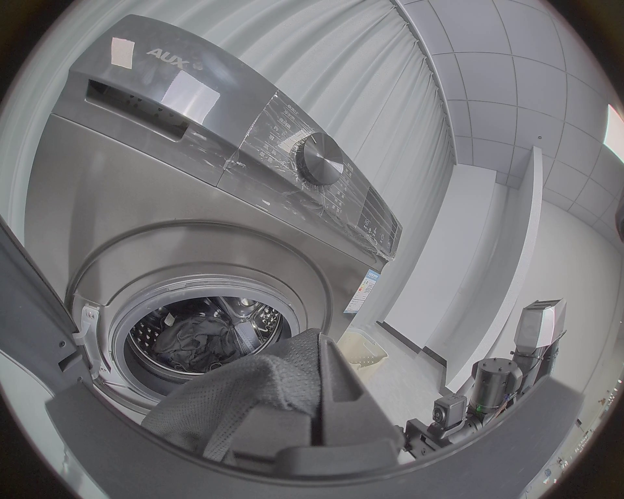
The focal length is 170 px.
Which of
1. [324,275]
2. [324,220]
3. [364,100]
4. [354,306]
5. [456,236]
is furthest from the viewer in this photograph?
[456,236]

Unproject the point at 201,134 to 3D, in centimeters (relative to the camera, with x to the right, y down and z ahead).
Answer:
(-9.3, -9.6, 11.1)

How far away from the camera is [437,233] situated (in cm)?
200.6

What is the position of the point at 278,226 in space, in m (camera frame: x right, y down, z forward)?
(-0.038, -0.025, 0.191)

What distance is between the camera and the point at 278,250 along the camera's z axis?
21.5 centimetres

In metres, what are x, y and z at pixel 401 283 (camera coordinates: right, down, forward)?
(1.189, 0.469, 2.041)

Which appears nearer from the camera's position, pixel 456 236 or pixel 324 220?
pixel 324 220

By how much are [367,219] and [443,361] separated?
108.48 inches

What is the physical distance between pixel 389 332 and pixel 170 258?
265.5cm

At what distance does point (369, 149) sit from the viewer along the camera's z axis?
0.933m

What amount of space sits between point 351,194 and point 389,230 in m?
0.150

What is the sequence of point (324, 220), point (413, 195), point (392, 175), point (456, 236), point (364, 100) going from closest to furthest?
point (324, 220) < point (364, 100) < point (392, 175) < point (413, 195) < point (456, 236)

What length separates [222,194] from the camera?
0.144 meters

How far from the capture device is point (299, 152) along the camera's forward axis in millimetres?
164

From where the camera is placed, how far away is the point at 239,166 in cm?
14.1

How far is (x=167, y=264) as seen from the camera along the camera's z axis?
0.478 ft

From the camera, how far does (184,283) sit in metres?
0.158

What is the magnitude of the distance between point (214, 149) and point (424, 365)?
2.512m

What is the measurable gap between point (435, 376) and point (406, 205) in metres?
1.949

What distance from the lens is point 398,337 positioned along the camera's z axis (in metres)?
2.039

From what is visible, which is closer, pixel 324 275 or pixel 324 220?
pixel 324 220

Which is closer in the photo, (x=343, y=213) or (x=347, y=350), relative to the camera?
(x=343, y=213)

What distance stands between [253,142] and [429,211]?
7.555 feet
